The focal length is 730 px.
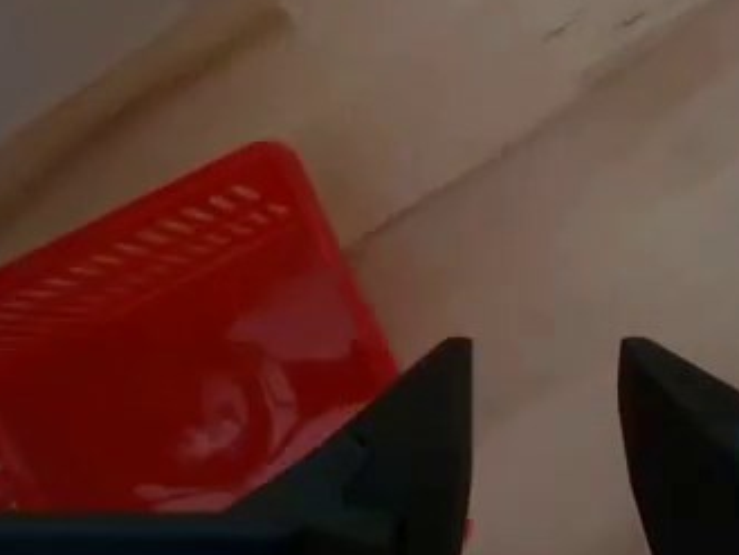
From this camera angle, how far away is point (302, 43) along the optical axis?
0.789 feet

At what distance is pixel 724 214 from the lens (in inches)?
8.69

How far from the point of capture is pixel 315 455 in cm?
7.1

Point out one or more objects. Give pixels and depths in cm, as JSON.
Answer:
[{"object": "red basket", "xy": [79, 365], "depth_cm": 25.9}]

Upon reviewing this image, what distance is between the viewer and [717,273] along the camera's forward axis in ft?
0.73

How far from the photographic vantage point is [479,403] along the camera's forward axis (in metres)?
0.24

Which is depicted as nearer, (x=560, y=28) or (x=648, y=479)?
(x=648, y=479)

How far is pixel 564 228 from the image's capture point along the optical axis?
23.0cm

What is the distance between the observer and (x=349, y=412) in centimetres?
24.5

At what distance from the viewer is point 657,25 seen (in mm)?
220

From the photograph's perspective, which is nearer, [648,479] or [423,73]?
[648,479]

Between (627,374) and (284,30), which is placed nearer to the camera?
(627,374)

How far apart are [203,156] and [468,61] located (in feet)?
0.30

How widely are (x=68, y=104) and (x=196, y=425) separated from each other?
4.48 inches

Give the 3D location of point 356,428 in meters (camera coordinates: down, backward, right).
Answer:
(0.015, -0.075, -0.001)

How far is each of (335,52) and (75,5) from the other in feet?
0.29

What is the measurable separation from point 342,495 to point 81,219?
219 millimetres

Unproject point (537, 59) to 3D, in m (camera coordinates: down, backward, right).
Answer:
(-0.071, -0.228, 0.054)
